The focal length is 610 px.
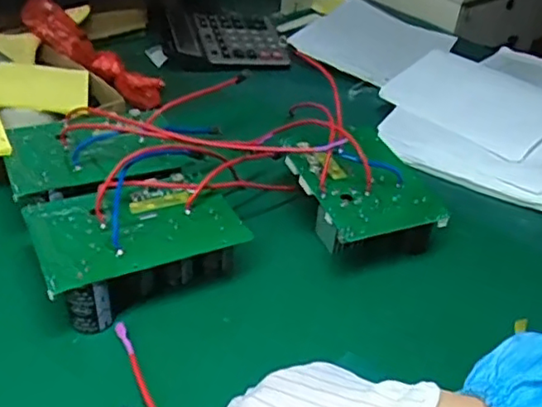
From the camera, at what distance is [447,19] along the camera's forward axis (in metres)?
1.141

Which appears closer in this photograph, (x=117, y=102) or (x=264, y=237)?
(x=264, y=237)

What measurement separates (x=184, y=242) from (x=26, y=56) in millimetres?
444

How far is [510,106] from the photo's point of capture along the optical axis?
727 mm

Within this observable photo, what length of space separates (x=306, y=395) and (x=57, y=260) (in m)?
0.250

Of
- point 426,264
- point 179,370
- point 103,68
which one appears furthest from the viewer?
point 103,68

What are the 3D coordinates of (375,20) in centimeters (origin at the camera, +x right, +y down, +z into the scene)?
(19.0, -33.3, 111.1)

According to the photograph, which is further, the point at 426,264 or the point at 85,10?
the point at 85,10

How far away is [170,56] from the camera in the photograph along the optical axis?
878 mm

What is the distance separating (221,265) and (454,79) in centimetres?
44.3

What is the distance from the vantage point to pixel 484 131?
0.717 m

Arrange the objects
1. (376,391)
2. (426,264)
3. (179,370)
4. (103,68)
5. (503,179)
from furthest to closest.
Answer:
1. (103,68)
2. (503,179)
3. (426,264)
4. (179,370)
5. (376,391)

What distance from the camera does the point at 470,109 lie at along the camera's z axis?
747mm

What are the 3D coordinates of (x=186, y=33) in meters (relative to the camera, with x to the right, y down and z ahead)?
(-0.126, -0.255, 0.933)

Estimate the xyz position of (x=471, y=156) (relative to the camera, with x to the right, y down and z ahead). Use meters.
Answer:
(0.232, -0.054, 0.699)

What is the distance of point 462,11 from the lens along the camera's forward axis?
1123 mm

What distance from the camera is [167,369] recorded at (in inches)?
18.98

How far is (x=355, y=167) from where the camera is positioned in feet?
1.905

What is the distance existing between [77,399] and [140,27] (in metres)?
0.625

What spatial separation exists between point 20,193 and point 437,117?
488mm

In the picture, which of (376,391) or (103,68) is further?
(103,68)

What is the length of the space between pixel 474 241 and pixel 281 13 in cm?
65.9

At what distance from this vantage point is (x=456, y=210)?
2.109 ft
